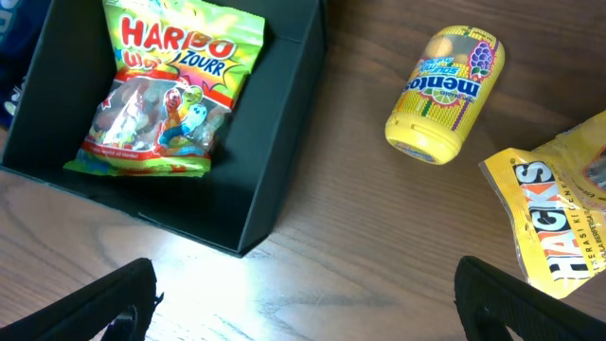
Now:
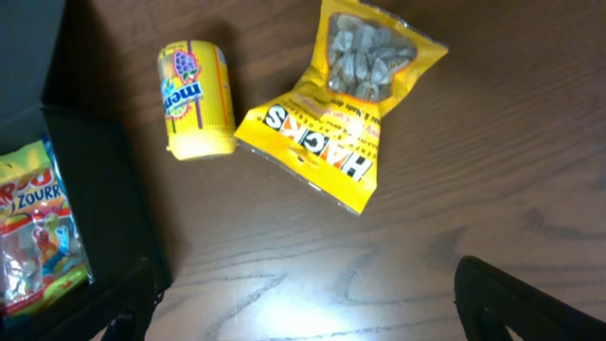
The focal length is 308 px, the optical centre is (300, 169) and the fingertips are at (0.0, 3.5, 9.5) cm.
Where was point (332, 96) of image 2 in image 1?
[602, 193]
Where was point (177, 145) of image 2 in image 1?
[410, 127]
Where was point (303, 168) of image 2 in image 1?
[523, 236]
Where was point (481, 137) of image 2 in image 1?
out of view
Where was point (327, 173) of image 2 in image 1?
[535, 255]
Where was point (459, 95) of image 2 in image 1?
out of view
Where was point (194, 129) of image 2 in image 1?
[446, 126]
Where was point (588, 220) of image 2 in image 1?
out of view
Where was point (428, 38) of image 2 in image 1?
out of view
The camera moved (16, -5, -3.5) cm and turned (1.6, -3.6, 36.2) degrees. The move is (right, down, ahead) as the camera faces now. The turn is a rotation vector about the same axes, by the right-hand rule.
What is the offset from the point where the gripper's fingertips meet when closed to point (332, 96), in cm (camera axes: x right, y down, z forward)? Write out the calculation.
Same point in image 1: (602, 193)
Lens distortion: small
Without the rotation = (602, 193) rotated by (-1.6, 3.6, -36.2) degrees = (594, 3)
Parallax in x = 594 - 332 = 262 px
Pixels from centre = 594 - 300 = 294 px
Depth = (focal length * move right - pixels from centre * move ahead) / parallax = (308 * 16 - 294 * (-3.5)) / 262 = (4928 - (-1029)) / 262 = 5957 / 262 = 22.7 cm
Right of the camera = (x - centre x) * depth / focal length = (332 - 300) * 22.7 / 308 = 2.4 cm
Down from the camera = (y - centre y) * depth / focal length = (96 - 169) * 22.7 / 308 = -5.4 cm
Offset = (right, down, depth) - fingertips = (2.4, -5.4, 22.7) - (0.0, 3.5, 9.5) = (2.4, -8.9, 13.2) cm
Between the fingers? no
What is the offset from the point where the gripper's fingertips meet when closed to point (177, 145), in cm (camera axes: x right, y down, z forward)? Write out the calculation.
Same point in image 1: (410, 127)
Lens distortion: small
Without the rotation = (410, 127) rotated by (-1.6, 3.6, -36.2) degrees = (386, 71)
Parallax in x = 386 - 177 = 209 px
Pixels from centre = 386 - 300 = 86 px
Depth = (focal length * move right - pixels from centre * move ahead) / parallax = (308 * 16 - 86 * (-3.5)) / 209 = (4928 - (-301)) / 209 = 5229 / 209 = 25.0 cm
Right of the camera = (x - centre x) * depth / focal length = (177 - 300) * 25.0 / 308 = -10.0 cm
Down from the camera = (y - centre y) * depth / focal length = (145 - 169) * 25.0 / 308 = -1.9 cm
Offset = (right, down, depth) - fingertips = (-10.0, -1.9, 25.0) - (0.0, 3.5, 9.5) = (-10.0, -5.4, 15.5) cm
Between the fingers? no
